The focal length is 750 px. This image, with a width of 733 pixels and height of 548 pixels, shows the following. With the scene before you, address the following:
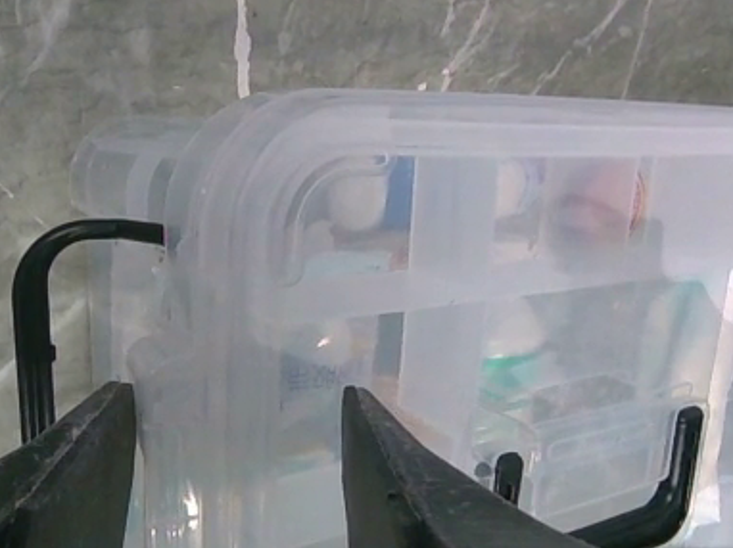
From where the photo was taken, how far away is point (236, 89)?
0.865 ft

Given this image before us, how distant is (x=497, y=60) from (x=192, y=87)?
139 millimetres

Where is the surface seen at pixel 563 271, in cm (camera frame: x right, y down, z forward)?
(4.7, 0.0, 19.1)

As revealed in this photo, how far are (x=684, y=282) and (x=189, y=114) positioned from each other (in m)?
0.163

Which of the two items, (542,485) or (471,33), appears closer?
(542,485)

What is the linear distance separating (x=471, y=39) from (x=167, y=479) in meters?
0.235

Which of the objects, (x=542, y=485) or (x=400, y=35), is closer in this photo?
(x=542, y=485)

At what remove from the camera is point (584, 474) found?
7.85 inches

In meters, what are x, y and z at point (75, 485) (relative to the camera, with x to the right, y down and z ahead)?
(-0.040, 0.030, 0.099)

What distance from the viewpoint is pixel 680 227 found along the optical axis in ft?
0.701

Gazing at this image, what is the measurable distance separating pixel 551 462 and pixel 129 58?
17.6cm

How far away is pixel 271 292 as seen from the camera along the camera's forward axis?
0.460 ft

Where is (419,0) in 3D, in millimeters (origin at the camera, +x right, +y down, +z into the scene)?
(20, -106, 302)

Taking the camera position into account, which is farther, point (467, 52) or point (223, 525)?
point (467, 52)

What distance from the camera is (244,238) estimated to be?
0.443ft

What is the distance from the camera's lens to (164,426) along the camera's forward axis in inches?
5.77

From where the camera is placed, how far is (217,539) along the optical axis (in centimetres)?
14.8

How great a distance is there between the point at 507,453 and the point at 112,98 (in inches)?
6.42

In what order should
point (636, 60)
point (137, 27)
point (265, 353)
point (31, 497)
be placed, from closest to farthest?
point (31, 497), point (265, 353), point (137, 27), point (636, 60)

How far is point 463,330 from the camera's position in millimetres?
173

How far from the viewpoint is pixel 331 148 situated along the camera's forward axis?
0.140 meters

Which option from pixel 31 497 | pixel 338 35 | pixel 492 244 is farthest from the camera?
pixel 338 35

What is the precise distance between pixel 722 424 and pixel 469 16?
18.2cm
